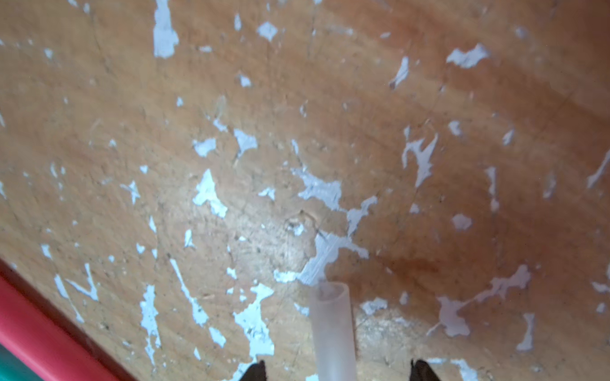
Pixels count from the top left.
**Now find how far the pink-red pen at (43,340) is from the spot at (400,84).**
7.1in

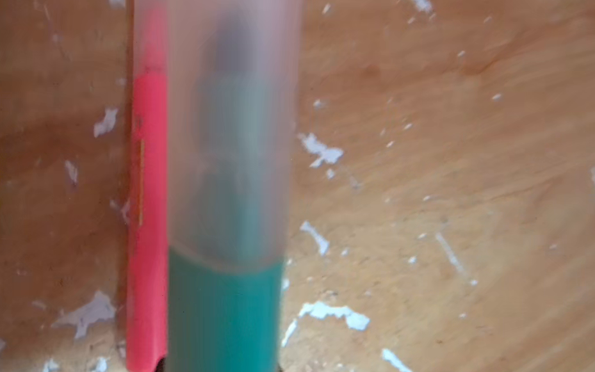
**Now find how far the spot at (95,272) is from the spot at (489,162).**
7.3in

